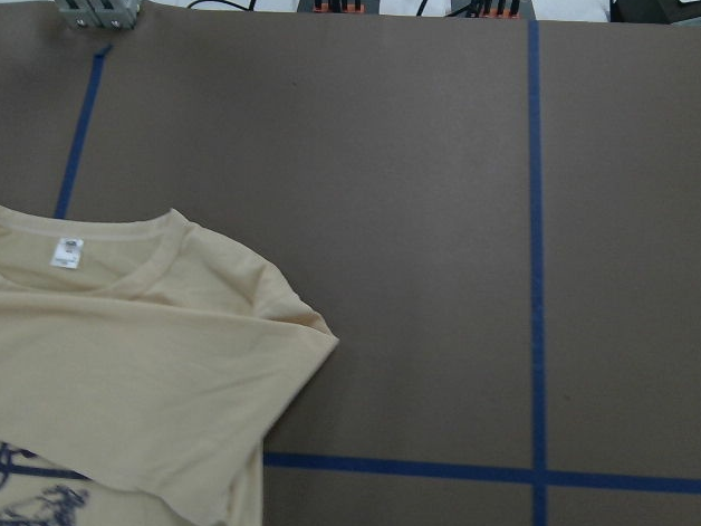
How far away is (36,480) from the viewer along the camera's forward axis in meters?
0.37

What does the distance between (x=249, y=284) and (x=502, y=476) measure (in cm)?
23.8

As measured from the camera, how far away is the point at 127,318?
41.0cm

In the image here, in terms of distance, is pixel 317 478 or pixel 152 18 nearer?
pixel 317 478

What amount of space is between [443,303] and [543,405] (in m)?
0.10

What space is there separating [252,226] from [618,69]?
1.167ft

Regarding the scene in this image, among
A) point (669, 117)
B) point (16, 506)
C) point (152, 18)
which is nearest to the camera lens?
point (16, 506)

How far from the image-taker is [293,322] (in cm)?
39.7

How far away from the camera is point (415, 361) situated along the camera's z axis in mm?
394

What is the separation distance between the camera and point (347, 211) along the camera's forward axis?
1.415 feet

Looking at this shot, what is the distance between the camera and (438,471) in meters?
0.37

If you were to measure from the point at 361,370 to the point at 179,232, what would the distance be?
0.615ft

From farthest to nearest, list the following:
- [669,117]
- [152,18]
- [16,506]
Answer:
1. [152,18]
2. [669,117]
3. [16,506]

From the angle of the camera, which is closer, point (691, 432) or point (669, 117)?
point (691, 432)

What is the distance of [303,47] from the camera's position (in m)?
0.48

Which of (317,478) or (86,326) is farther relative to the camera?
(86,326)

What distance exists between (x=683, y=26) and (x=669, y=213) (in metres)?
0.19

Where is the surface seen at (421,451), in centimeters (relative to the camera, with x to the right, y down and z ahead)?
(5.2, 13.7, 37.6)

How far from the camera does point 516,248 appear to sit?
41.7 cm

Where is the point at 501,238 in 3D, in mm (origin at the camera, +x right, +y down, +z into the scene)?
(123, -20, 420)

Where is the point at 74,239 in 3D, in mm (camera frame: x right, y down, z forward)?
(-230, -20, 430)

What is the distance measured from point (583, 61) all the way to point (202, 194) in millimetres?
361

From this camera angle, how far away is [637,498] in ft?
1.19
